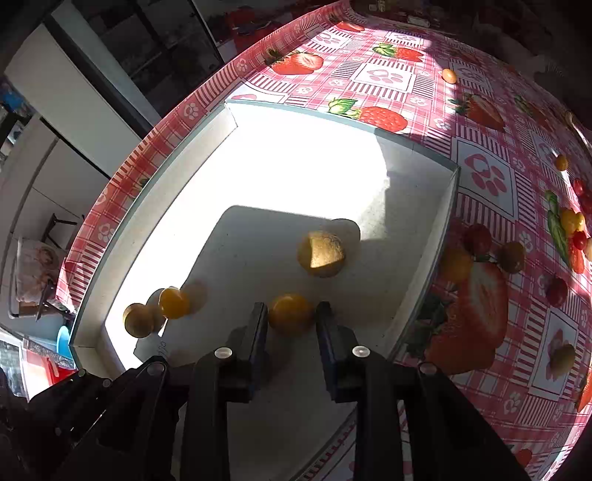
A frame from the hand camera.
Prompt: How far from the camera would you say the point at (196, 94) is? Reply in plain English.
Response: Around 181 mm.

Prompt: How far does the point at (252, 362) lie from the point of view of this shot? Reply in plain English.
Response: It's 74 mm away.

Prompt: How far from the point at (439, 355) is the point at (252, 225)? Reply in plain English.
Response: Straight line: 151 mm.

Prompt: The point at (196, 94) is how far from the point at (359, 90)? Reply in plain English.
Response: roughly 177 mm

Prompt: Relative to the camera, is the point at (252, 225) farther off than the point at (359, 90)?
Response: Nope

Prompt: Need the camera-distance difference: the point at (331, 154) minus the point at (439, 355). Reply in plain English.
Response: by 61 mm

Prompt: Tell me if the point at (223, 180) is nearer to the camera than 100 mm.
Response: Nope

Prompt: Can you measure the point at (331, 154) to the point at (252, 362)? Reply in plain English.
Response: roughly 157 mm

